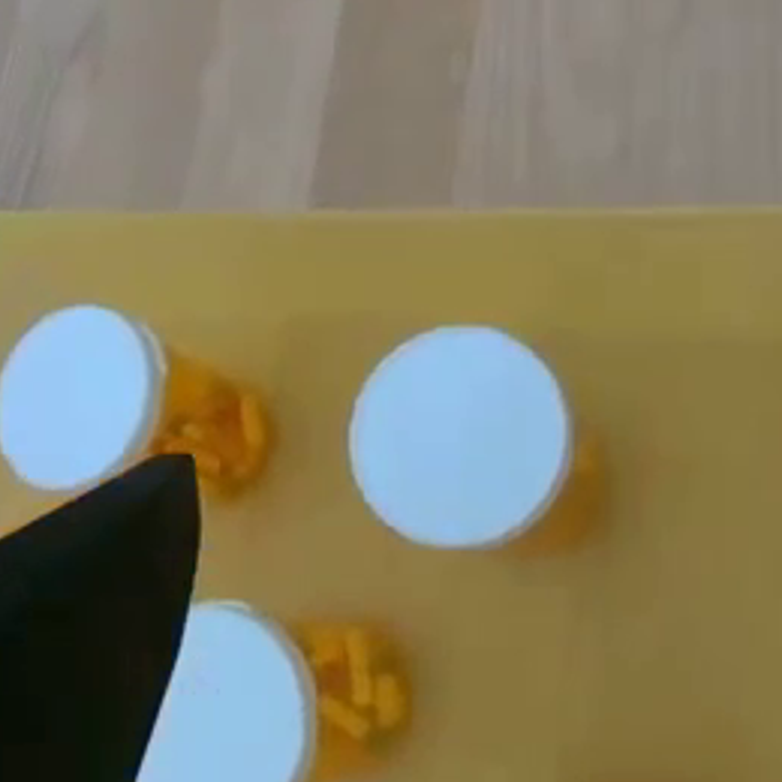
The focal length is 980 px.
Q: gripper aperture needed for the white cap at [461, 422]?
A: 4.5 cm
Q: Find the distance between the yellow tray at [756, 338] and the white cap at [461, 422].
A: 9.2 cm
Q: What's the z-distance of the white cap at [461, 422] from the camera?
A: 19.2 cm
